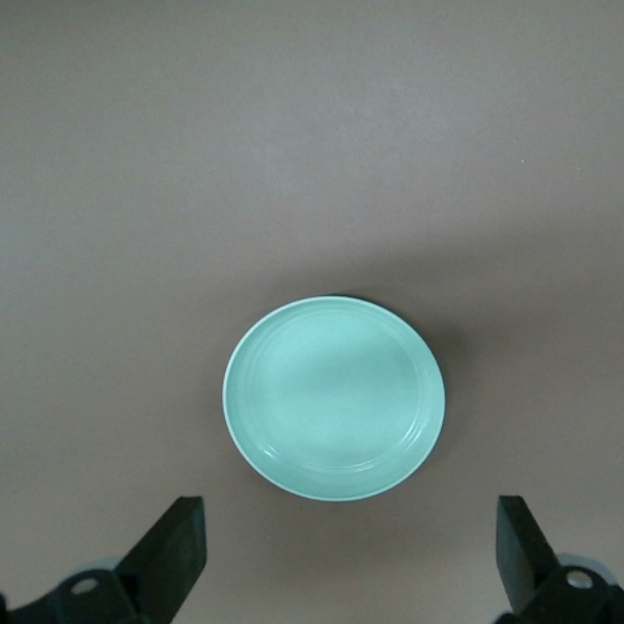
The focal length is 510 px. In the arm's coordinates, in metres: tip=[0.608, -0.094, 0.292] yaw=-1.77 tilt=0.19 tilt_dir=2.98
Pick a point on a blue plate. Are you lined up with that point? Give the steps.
Blue plate: pixel (334, 397)
Spot straight below the gripper: (368, 304)
Gap right in the picture ≈ -0.035 m
Gap up in the picture ≈ -0.093 m
Picture right, in the arm's axes = (cos(yaw), sin(yaw)) = (cos(-1.77), sin(-1.77)) = (-0.198, -0.980)
Picture up, in the arm's axes = (-sin(yaw), cos(yaw)) = (0.980, -0.198)
Move = gap right × picture right + gap up × picture up = -0.035 × (-0.198, -0.980) + (-0.093) × (0.980, -0.198) = (-0.084, 0.053) m
New position = tip + move = (0.608, -0.094) + (-0.084, 0.053) = (0.524, -0.041) m
Length of the move = √((-0.084)² + 0.053²) = 0.099 m
Lined up (within 0.02 m)? 0.099 ≥ 0.02, so no
